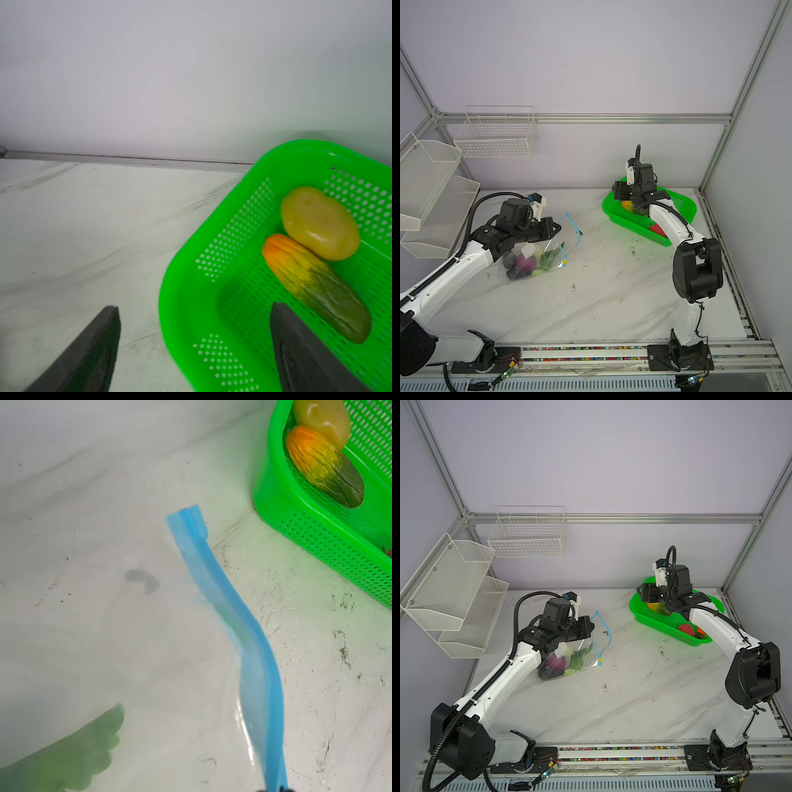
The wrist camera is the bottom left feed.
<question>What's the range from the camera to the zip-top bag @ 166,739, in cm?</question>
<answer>30.4</answer>
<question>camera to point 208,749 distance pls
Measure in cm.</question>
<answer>31.4</answer>
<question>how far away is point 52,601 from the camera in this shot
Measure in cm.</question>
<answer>30.5</answer>
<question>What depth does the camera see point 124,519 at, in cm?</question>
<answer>34.4</answer>
